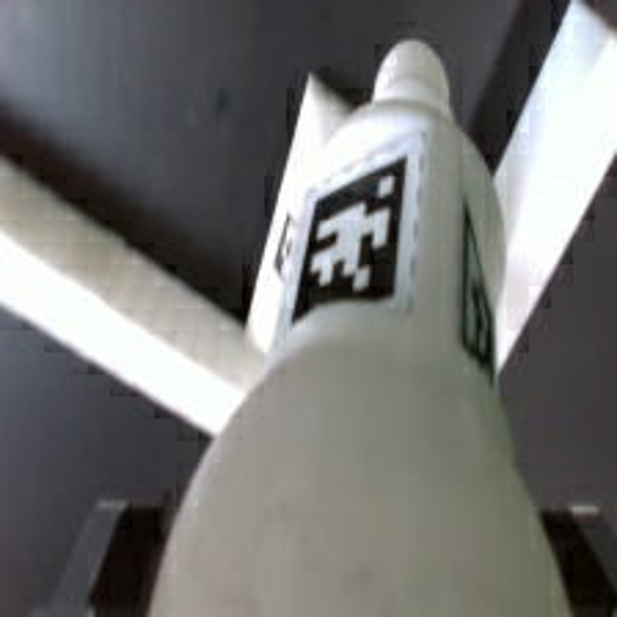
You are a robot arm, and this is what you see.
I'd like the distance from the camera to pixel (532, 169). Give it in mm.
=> 173 millimetres
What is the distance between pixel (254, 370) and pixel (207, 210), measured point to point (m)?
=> 0.051 metres
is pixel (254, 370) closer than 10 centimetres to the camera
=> no
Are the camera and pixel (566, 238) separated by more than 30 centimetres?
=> no
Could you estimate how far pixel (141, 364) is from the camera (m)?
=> 0.208 metres
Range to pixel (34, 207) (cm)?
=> 20.6 centimetres
